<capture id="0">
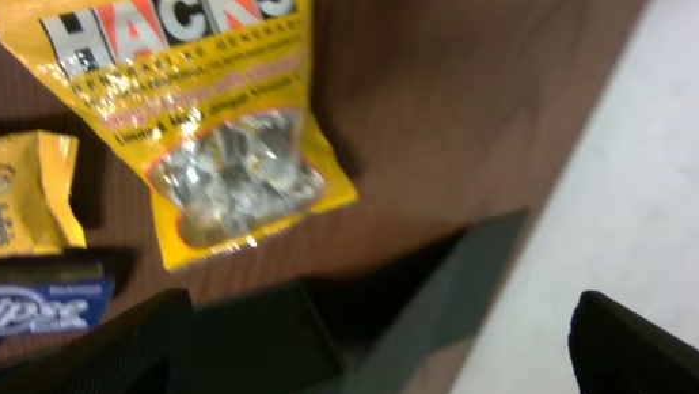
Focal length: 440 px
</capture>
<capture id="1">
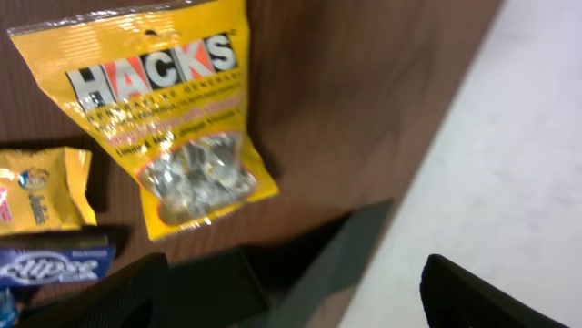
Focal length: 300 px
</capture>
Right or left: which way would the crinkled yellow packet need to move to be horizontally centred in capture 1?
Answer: right
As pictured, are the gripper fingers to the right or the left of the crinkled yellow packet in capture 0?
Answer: right
